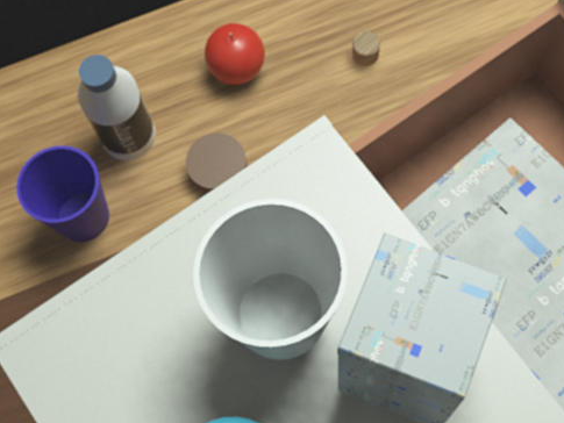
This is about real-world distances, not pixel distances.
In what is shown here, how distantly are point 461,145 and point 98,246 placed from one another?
0.360m

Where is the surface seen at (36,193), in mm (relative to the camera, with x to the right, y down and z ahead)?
(-223, -16, 862)

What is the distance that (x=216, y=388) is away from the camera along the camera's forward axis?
22.89 inches

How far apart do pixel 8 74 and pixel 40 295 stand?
0.240 meters

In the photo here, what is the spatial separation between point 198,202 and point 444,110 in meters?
0.214

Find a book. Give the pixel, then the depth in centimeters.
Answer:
[563, 281], 69.3 centimeters

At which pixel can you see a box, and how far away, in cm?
[416, 331], 45.8 cm

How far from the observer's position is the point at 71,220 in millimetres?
820

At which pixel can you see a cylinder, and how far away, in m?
(365, 48), 0.930 m

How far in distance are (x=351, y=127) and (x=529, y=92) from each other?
8.08 inches

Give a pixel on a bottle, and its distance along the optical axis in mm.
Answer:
[115,108], 837 mm

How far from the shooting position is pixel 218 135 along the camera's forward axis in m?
0.909

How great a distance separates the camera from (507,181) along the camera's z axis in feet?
2.371

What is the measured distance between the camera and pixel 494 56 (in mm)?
686

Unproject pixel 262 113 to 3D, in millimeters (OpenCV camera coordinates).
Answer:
(-20, -98, 938)

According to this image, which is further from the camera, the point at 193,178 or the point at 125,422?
the point at 193,178

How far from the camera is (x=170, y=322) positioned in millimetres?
598

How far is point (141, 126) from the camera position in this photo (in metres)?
0.885

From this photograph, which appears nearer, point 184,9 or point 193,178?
point 193,178

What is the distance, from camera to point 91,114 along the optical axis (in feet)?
2.765
